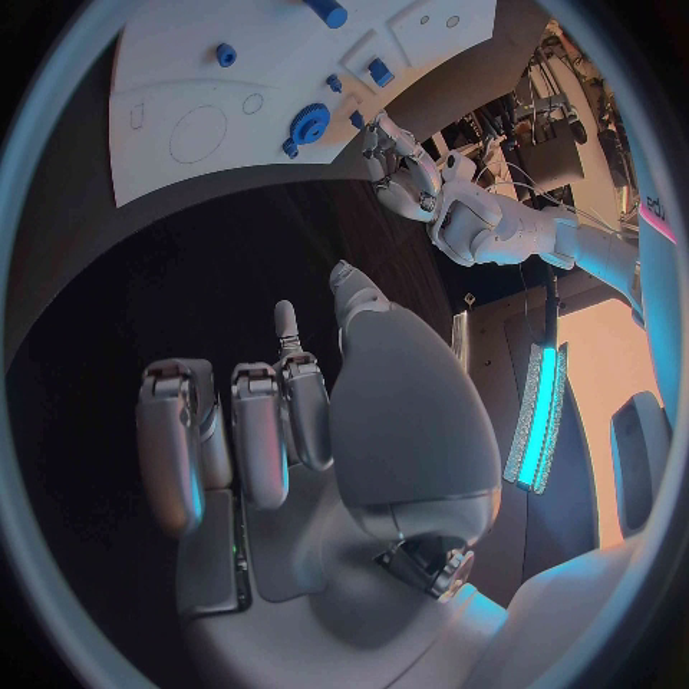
Please tell me the depth of the point at 316,128 as seen from the camera.
[a] 20.2 cm [b] 34.2 cm [c] 12.0 cm
Answer: [a] 20.2 cm
If you stretched a string from the point at 322,175 straight to the point at 485,303, how long would it be?
[a] 220.7 cm [b] 149.0 cm [c] 484.4 cm [d] 327.0 cm
Answer: [d] 327.0 cm
Determine whether the point at 207,161 is positioned farther from the camera than the point at 216,184.
[a] Yes [b] No
Answer: [b] No
Depth reading at the point at 485,303?
[a] 76.5 cm [b] 259.0 cm [c] 140.7 cm
Answer: [b] 259.0 cm
Based on this photo, what's the distance between the point at 216,184 and the point at 316,128?
[a] 15.2 cm [b] 8.6 cm [c] 4.9 cm [d] 2.8 cm
Answer: [a] 15.2 cm
The point at 493,320 from the point at 330,144, distance?
[a] 513.3 cm [b] 187.2 cm [c] 310.0 cm [d] 113.1 cm
Answer: [c] 310.0 cm
